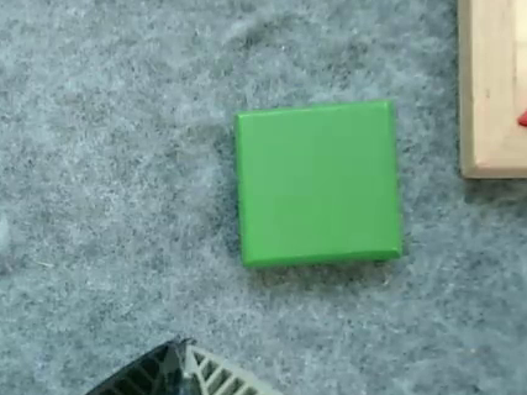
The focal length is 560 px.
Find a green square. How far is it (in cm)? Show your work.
Location: (319, 182)
Edges: (237, 189), (396, 178)
Size in pixels = √((396 − 237)² + (189 − 178)²) = 159 px
Actual size ≈ 3.4 cm
Distance = focal length × actual size ÷ size in pixels = 560 × 3.4 ÷ 159 = 12.0 cm
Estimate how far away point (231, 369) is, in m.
0.113
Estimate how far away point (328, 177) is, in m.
0.122
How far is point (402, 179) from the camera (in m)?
0.129
